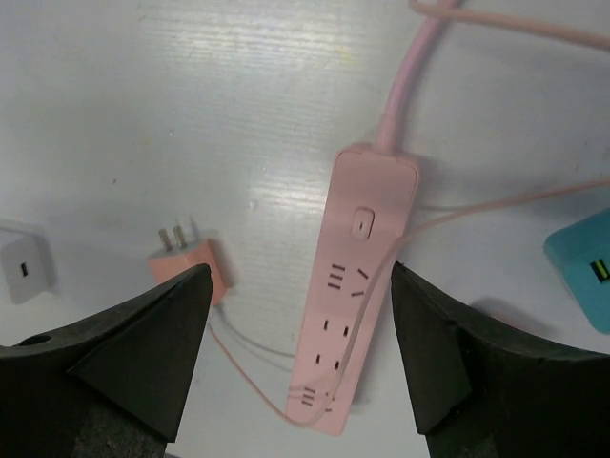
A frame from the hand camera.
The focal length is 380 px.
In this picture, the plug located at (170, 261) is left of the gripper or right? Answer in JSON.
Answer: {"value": "left"}
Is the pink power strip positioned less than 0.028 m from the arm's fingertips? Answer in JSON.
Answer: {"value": false}
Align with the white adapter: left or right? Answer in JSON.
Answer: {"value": "left"}
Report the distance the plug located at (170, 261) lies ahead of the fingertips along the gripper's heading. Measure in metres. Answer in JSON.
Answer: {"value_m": 0.059}
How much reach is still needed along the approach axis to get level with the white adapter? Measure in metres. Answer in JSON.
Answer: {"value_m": 0.079}
